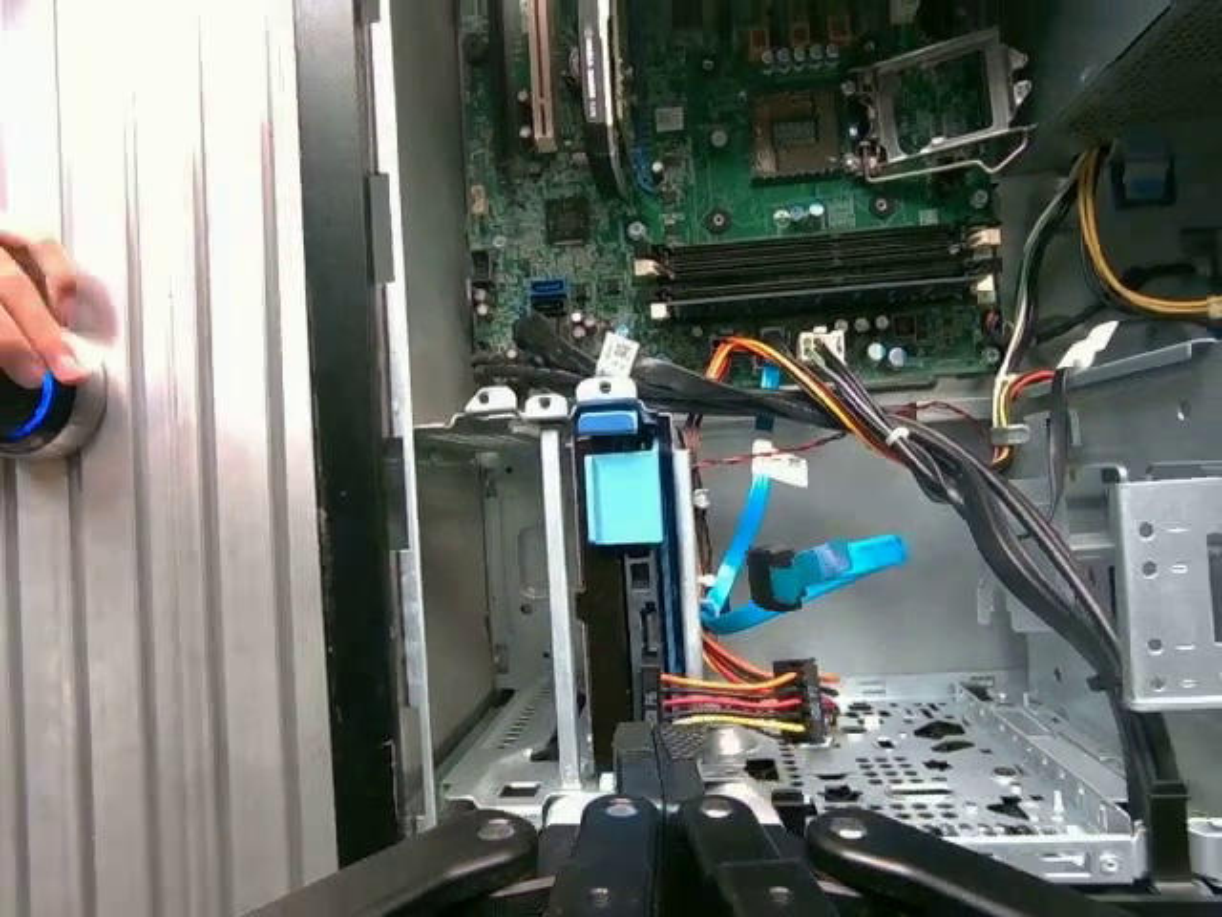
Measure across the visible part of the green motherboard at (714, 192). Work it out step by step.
Actual size: about 24.5 cm
Opposite edges: (468, 192), (991, 192)
Size in the image = 991 - 468 = 523 px
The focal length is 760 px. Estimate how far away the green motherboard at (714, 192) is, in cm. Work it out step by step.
Depth = focal length * actual size / size in the image = 760 * 24.5 / 523 = 35.6 cm
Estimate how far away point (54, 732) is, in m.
0.412
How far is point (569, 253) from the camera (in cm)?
36.9
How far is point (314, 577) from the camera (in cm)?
39.6
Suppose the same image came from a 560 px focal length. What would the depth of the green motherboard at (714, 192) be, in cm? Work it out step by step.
Depth = focal length * actual size / size in the image = 560 * 24.5 / 523 = 26.2 cm
